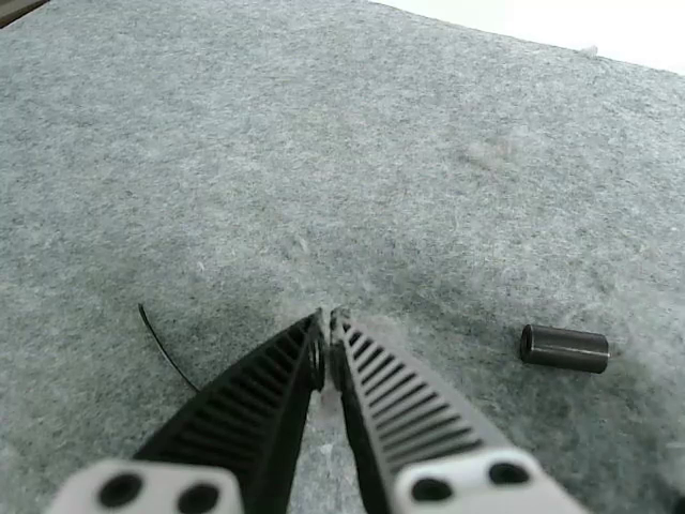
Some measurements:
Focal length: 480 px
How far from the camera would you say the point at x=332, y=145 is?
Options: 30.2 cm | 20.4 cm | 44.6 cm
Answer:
30.2 cm
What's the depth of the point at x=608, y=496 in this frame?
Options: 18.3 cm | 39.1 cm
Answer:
18.3 cm
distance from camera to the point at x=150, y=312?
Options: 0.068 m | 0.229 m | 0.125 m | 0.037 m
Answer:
0.229 m
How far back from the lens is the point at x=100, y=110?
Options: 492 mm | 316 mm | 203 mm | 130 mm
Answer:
316 mm
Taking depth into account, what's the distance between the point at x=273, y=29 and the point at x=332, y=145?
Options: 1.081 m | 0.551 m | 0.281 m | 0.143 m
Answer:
0.143 m
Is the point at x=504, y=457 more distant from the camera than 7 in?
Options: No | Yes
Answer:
No
